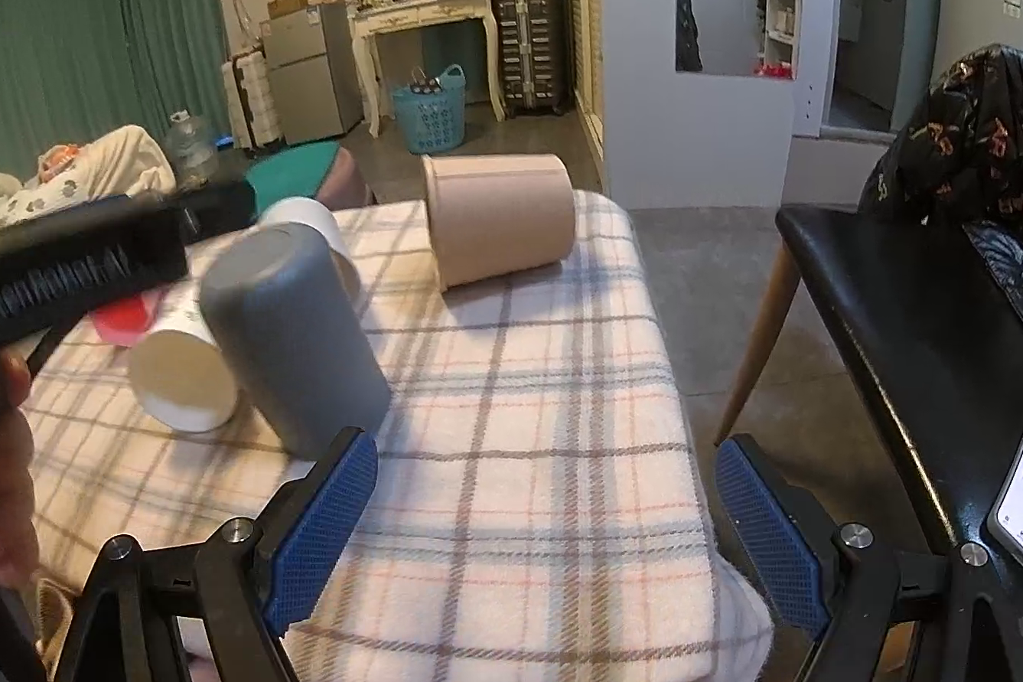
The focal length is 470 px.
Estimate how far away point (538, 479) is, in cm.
19.8
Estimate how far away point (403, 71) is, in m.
2.402
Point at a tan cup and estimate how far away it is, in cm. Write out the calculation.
Location: (500, 213)
Edge pixels: (429, 224), (574, 210)
Size in pixels = √((574 - 429)² + (224 - 210)²) = 146 px
Actual size ≈ 8.8 cm
Distance from the camera = focal length · actual size / size in pixels = 470 · 8.8 / 146 = 28.3 cm
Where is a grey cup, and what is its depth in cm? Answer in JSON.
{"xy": [274, 303], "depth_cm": 16.1}
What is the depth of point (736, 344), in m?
0.988
